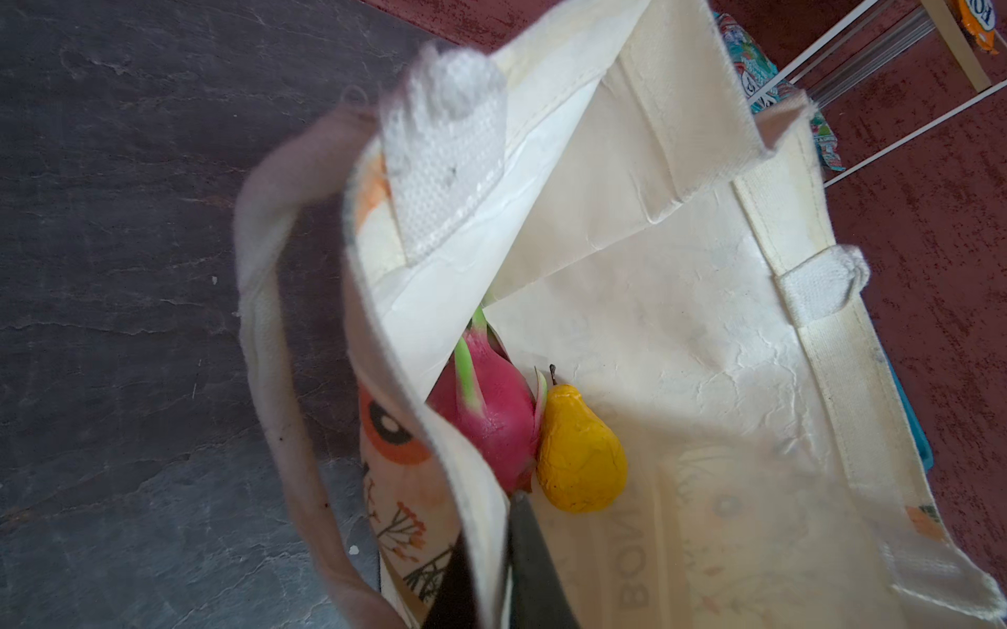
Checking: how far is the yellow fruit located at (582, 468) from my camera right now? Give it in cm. 24.3 cm
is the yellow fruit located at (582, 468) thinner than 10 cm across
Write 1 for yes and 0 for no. 1
